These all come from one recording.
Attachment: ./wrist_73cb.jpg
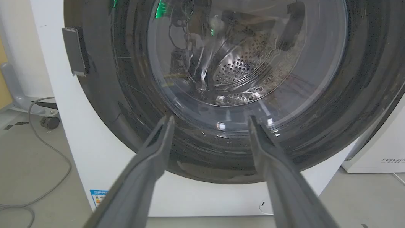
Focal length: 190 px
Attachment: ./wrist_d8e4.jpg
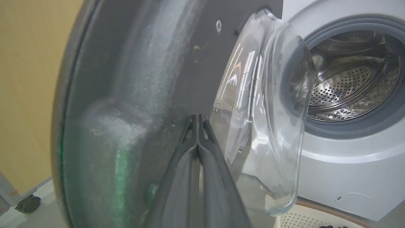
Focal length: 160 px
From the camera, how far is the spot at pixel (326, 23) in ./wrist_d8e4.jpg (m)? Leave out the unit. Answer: 0.359
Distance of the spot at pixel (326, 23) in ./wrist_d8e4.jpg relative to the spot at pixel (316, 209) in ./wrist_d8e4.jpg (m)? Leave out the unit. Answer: 0.514
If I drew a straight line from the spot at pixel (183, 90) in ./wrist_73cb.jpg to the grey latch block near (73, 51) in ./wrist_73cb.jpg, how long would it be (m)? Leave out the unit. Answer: 0.171
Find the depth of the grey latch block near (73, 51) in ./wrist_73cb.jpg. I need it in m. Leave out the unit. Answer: 0.241
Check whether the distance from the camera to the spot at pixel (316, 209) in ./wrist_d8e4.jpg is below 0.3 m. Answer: No
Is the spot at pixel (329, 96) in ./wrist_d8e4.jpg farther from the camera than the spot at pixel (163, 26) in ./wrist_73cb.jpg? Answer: Yes
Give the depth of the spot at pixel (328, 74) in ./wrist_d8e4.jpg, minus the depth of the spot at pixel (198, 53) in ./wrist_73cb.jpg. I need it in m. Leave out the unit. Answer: 0.342
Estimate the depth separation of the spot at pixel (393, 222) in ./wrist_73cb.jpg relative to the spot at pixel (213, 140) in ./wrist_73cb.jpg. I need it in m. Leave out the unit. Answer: 0.202
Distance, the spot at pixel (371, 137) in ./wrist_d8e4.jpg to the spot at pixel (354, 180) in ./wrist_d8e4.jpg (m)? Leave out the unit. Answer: 0.164
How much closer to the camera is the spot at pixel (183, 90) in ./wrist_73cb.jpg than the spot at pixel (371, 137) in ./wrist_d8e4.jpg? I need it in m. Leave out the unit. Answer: 0.069
